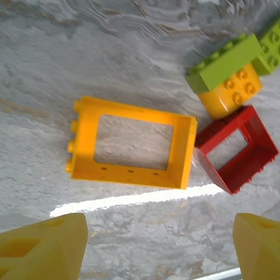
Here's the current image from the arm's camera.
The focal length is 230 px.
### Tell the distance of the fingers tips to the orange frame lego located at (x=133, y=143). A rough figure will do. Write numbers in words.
thirteen centimetres

